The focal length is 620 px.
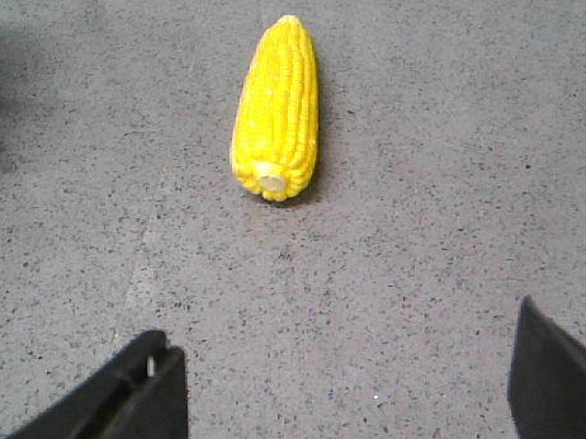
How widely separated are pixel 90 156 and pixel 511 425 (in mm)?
304

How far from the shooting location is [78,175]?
0.412 m

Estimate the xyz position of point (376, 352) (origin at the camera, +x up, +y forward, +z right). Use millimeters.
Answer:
(-67, 317, 42)

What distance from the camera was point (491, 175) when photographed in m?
0.393

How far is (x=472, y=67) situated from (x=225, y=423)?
320 mm

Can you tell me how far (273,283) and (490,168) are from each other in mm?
162

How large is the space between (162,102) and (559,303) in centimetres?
30.0

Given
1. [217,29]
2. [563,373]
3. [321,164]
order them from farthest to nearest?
[217,29] > [321,164] > [563,373]

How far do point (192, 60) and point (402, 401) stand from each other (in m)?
0.316

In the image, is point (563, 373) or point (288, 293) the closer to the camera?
point (563, 373)

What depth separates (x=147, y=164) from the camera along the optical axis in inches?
16.40

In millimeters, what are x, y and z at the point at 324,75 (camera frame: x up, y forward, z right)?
(110, 473, 24)

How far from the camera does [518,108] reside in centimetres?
43.5

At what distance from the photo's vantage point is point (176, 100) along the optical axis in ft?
1.509

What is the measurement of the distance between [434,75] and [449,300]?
20.4 centimetres

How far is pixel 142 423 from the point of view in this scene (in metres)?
0.098

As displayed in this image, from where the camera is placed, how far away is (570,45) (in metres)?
0.484

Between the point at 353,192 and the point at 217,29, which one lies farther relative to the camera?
the point at 217,29

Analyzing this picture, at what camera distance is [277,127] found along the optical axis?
0.365m

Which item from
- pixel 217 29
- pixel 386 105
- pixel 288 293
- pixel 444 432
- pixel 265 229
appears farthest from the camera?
pixel 217 29

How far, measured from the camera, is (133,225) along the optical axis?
15.04 inches

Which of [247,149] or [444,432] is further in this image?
[247,149]

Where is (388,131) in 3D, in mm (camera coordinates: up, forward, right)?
(61, 427, 66)
